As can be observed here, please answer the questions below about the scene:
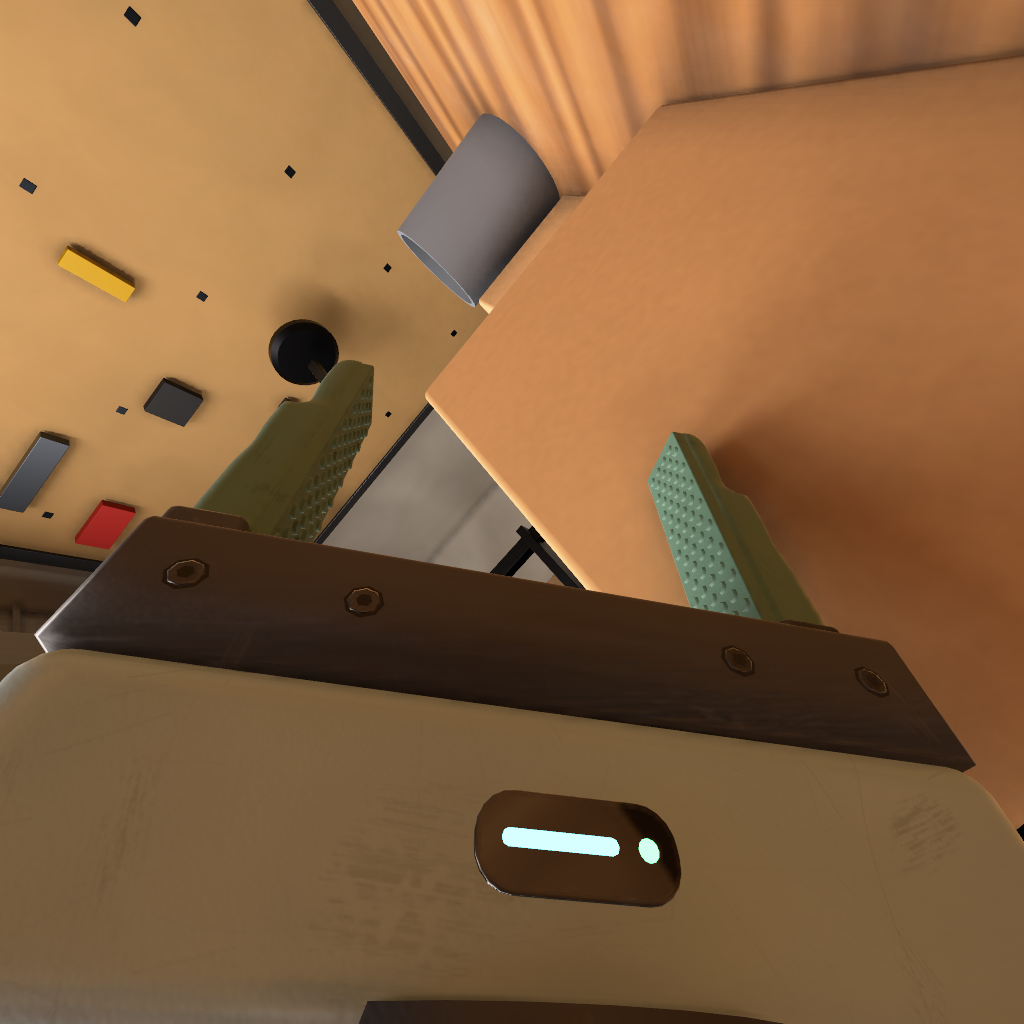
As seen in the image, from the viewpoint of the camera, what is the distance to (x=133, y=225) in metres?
1.279

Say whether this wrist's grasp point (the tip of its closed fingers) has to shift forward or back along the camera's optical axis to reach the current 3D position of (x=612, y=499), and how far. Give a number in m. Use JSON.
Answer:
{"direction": "forward", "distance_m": 0.026}

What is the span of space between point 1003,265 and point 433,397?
24.7 cm

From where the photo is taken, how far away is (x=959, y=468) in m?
0.115

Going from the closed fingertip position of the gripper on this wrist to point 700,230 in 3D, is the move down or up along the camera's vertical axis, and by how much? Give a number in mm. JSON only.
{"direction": "up", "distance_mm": 96}

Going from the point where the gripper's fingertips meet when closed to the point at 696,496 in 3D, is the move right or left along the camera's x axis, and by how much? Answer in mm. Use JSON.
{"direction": "right", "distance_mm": 46}

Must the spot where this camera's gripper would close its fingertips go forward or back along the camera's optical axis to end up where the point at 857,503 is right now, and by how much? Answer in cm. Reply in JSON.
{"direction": "back", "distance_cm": 2.5}

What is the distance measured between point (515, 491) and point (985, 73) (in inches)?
8.23

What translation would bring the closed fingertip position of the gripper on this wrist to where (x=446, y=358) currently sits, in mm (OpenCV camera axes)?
(-290, -647, 1964)

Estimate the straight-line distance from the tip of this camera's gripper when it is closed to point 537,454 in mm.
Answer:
64

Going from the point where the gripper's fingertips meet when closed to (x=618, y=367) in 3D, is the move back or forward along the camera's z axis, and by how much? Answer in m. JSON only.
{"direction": "forward", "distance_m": 0.055}

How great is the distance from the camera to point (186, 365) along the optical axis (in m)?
1.554

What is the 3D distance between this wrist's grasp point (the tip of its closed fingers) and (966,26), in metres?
0.197

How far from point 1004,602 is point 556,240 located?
0.882 feet

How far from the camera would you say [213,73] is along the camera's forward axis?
1192 millimetres

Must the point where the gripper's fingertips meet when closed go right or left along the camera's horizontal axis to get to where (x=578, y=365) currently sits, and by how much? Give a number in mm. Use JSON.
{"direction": "right", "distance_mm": 28}

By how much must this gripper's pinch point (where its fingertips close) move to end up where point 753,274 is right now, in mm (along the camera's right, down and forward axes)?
(87, -62, 30)

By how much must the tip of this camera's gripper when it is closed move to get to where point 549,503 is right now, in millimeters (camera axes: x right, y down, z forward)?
(12, 23, 46)

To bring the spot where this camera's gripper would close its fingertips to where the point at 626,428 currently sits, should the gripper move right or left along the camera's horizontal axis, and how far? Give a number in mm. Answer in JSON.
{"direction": "right", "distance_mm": 42}

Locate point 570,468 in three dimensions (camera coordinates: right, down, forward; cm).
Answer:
(2.4, -1.8, 19.7)
